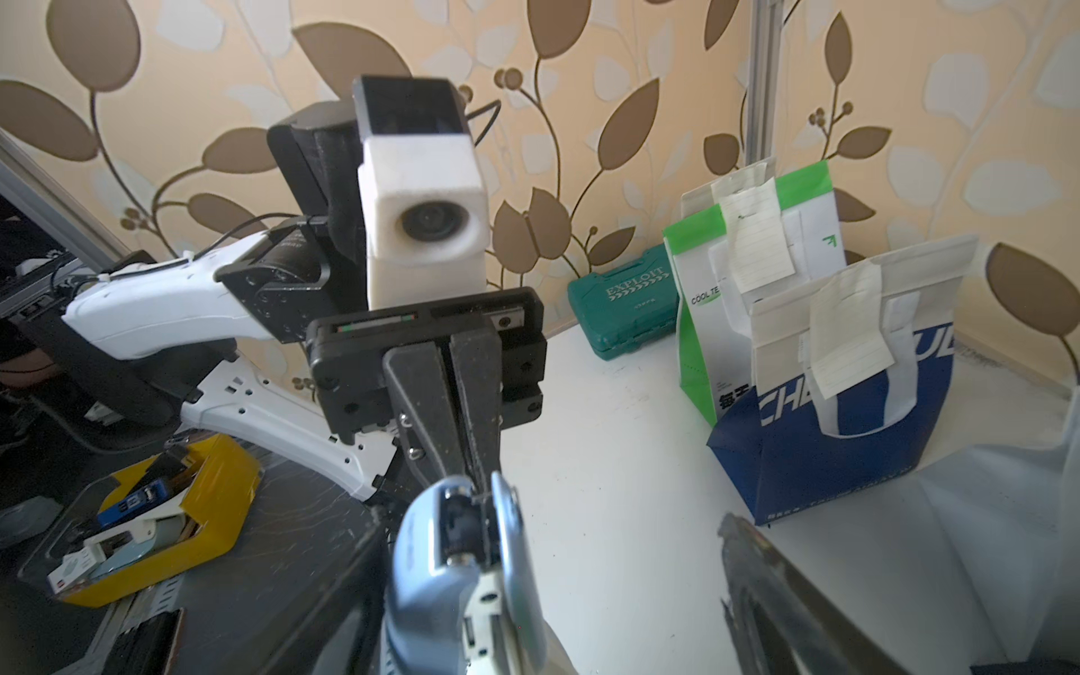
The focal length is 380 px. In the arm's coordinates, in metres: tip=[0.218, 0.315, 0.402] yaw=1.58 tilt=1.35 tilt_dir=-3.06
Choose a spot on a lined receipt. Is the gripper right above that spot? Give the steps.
Lined receipt: pixel (849, 350)
Where the gripper would land: (551, 545)
Offset right in the image ≈ 0.213 m
Offset up in the image ≈ 0.203 m
Image right, in the arm's axes = (cos(yaw), sin(yaw)) = (cos(1.58), sin(1.58)) = (-0.009, 1.000)
Image up, in the arm's axes = (-sin(yaw), cos(yaw)) = (-1.000, -0.009)
Move = offset right × image right + offset up × image up = 0.213 × (-0.009, 1.000) + 0.203 × (-1.000, -0.009) = (-0.205, 0.211) m
Target = tip + move = (0.218, 0.315) + (-0.205, 0.211) = (0.013, 0.526) m
Distance to move = √((-0.205)² + 0.211²) = 0.294 m
Lined up (within 0.02 m)? 0.294 ≥ 0.02, so no
